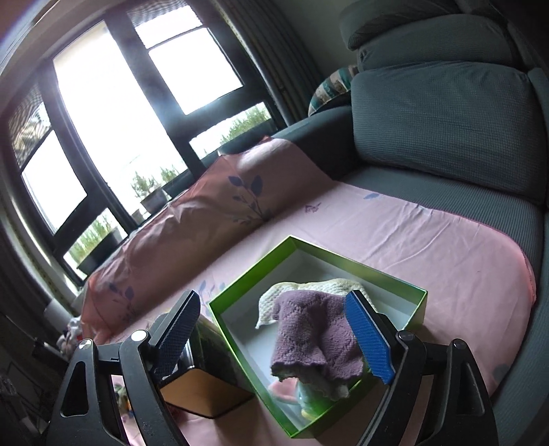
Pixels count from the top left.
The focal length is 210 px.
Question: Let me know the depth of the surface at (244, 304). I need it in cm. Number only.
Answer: 37.9

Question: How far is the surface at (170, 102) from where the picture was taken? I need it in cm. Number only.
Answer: 98.7

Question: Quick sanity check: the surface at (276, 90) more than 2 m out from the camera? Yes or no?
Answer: no

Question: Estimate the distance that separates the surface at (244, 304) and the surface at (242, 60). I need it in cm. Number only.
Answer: 146.6

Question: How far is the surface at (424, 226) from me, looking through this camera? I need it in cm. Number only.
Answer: 33.9

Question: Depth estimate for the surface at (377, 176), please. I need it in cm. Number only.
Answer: 57.9

